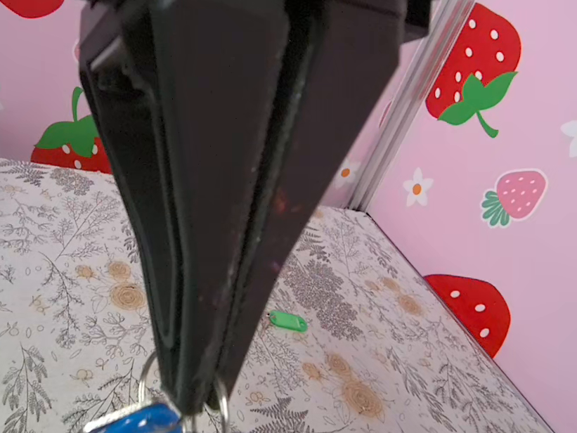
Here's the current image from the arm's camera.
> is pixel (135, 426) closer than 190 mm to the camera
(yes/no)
Yes
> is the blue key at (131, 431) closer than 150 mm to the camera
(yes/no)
Yes
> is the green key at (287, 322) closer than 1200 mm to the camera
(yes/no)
Yes
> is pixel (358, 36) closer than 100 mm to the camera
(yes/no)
Yes
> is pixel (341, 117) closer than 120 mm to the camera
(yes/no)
Yes
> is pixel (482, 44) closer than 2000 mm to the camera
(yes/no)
Yes
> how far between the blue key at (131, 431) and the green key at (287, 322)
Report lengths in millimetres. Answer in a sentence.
The actual distance between the blue key at (131, 431) and the green key at (287, 322) is close to 470 mm.
